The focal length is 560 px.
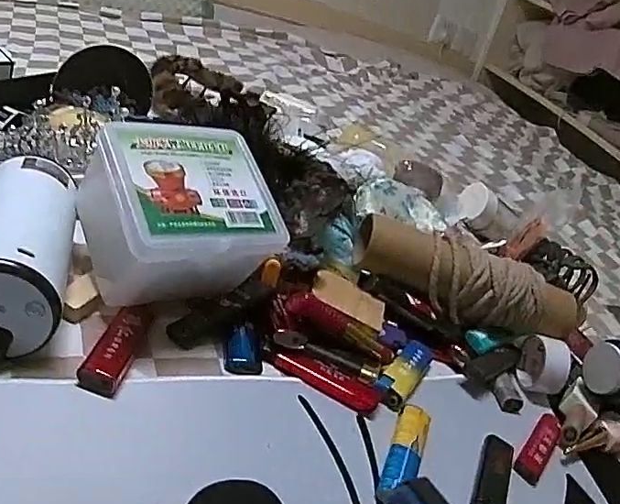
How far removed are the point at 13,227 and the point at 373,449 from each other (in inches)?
9.07

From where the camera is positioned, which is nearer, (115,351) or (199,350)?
(115,351)

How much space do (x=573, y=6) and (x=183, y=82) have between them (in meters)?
1.264

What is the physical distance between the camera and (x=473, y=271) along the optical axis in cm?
40.9

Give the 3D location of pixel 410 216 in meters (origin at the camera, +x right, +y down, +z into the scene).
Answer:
(0.093, -0.033, 0.509)

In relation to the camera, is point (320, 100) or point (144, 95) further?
point (320, 100)

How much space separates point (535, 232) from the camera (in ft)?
1.712

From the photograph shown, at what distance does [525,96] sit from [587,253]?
90.2 cm

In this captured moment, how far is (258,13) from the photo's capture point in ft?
4.223

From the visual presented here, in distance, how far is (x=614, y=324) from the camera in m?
0.632

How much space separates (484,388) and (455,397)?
0.038 m

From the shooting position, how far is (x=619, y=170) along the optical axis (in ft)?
4.291

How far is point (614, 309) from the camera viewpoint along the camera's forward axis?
2.205ft

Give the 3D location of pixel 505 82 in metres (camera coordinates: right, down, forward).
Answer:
(0.628, -0.521, 1.627)

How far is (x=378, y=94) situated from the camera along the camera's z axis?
106.3 centimetres

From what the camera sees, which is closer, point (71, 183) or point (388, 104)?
point (71, 183)

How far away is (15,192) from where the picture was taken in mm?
283

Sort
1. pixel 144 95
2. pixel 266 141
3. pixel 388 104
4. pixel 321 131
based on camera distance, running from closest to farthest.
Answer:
pixel 266 141 → pixel 144 95 → pixel 321 131 → pixel 388 104

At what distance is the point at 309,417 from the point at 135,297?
0.391 ft

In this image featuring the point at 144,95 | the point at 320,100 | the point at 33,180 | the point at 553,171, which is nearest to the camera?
the point at 33,180

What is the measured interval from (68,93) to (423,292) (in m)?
0.354

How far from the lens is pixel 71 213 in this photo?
0.313 meters

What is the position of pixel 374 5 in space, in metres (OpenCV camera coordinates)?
(0.206, -0.655, 1.411)
